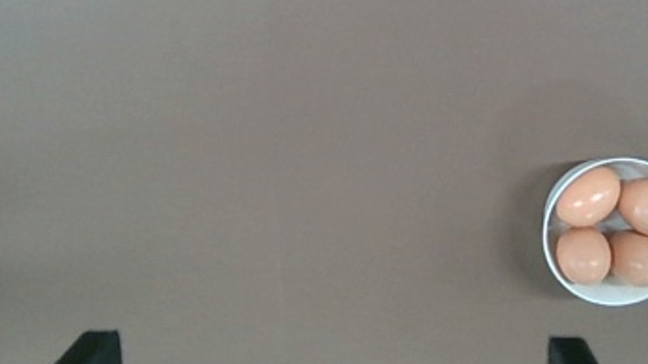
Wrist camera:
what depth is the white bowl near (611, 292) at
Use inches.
23.0 in
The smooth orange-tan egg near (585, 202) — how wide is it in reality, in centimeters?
5.4 cm
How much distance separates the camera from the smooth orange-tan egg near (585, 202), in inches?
22.1 in
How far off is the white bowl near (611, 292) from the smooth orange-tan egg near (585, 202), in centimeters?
8.4 cm
